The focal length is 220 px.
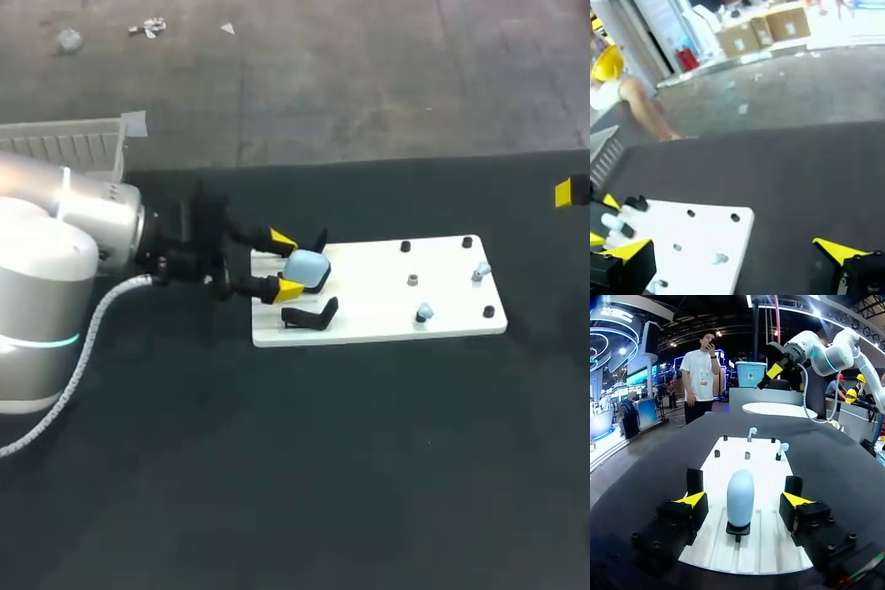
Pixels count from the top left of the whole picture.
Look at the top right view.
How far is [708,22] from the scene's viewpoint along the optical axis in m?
3.158

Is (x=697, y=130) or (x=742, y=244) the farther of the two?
(x=697, y=130)

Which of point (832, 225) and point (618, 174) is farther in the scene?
point (618, 174)

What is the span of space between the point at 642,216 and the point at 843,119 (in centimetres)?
141.2

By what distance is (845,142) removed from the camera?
1.054 ft

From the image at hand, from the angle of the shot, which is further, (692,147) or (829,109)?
(829,109)

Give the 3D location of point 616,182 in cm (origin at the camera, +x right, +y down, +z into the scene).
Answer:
(-32.8, 8.7, 51.0)

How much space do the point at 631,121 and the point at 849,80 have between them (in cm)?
177.5

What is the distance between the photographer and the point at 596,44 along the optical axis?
980mm

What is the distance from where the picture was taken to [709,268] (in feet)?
0.817

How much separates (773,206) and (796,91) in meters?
1.789

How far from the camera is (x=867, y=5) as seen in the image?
2628mm

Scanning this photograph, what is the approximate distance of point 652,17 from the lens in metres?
2.906

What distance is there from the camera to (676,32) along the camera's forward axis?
10.852 ft

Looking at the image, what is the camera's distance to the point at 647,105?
46.84 inches

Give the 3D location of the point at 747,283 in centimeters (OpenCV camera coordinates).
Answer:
(1.1, 16.4, 22.4)

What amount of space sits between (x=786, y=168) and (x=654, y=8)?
3.766 metres
